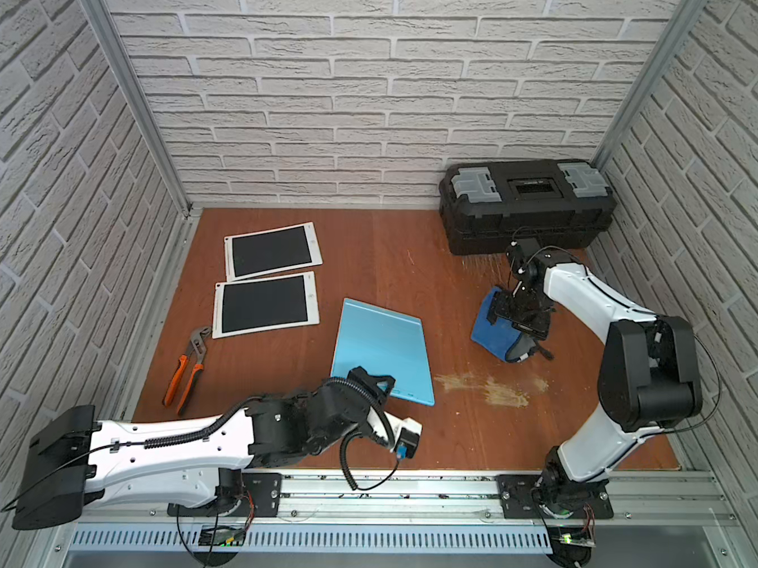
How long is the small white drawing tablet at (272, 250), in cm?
25.6
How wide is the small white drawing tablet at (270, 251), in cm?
16.2
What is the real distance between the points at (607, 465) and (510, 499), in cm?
22.4
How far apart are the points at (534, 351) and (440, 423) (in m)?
0.277
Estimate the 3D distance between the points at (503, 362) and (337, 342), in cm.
38.4
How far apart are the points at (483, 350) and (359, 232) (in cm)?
47.0
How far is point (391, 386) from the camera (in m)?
0.717
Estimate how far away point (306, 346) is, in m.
0.944
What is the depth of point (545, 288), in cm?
67.6
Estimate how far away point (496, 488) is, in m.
0.773
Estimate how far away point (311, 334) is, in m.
0.962
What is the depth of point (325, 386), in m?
0.547
